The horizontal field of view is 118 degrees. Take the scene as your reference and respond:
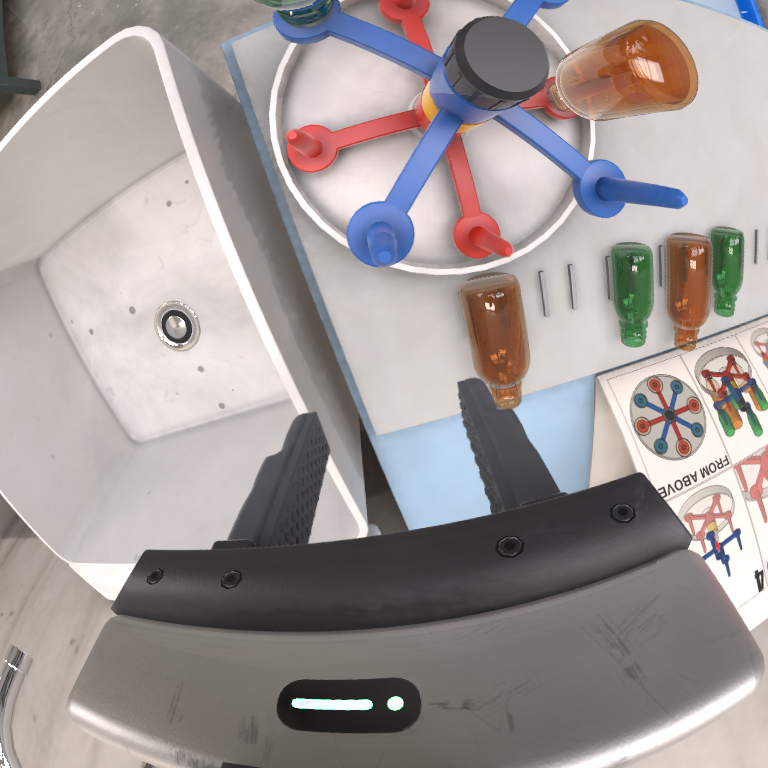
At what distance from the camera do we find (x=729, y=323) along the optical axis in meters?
0.292

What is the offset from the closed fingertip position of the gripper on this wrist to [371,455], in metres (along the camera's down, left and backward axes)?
(0.113, 0.025, -0.498)

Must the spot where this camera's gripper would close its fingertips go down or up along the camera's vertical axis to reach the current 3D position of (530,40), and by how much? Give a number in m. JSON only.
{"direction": "up", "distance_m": 0.130}

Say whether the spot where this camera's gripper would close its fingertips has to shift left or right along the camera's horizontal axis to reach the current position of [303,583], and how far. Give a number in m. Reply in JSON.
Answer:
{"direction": "left", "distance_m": 0.017}

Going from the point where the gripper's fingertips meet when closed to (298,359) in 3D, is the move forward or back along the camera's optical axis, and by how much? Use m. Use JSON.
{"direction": "forward", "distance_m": 0.135}

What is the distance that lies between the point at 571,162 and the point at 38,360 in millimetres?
776

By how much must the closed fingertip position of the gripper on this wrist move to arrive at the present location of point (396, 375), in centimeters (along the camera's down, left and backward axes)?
(-2.1, -0.8, -16.3)

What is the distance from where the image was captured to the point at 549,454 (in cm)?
38.1

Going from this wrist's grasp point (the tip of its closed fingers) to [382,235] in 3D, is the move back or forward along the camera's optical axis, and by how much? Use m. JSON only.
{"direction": "back", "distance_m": 0.027}

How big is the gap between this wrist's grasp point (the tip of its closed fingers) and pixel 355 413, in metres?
0.323

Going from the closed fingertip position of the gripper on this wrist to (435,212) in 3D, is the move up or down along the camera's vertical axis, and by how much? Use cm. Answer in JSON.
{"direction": "up", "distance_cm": 13.1}

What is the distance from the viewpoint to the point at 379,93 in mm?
193

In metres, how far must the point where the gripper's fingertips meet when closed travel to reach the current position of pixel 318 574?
0.097

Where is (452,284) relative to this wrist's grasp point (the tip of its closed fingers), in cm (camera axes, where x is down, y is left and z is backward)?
(-9.0, -5.0, -12.4)

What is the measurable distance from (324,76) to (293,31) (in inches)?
3.39

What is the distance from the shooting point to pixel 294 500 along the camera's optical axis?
10.6cm

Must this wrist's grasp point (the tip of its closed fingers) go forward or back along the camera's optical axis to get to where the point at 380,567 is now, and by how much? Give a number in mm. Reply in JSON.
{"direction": "back", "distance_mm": 95}

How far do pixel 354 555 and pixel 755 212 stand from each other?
1.603ft

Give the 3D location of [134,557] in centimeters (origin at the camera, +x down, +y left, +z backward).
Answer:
(24.3, 35.0, -40.2)

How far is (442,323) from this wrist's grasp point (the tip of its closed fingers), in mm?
160
